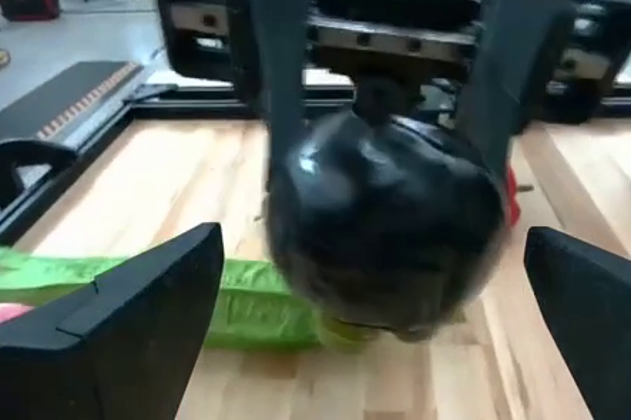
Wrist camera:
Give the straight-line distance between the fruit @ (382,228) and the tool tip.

That's about 1.0 centimeters.

